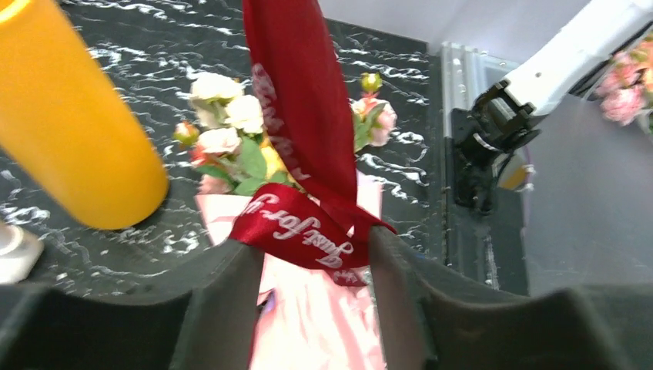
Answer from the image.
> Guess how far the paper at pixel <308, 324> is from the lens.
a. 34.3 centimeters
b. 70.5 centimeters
a
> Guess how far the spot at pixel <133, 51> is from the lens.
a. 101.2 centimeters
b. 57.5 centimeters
b
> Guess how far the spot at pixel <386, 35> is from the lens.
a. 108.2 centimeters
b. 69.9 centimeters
b
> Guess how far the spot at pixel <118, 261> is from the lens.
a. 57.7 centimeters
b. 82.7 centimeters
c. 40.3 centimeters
c
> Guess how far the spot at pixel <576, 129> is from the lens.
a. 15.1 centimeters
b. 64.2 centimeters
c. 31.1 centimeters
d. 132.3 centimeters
b
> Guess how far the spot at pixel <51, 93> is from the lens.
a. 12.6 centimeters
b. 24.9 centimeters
b
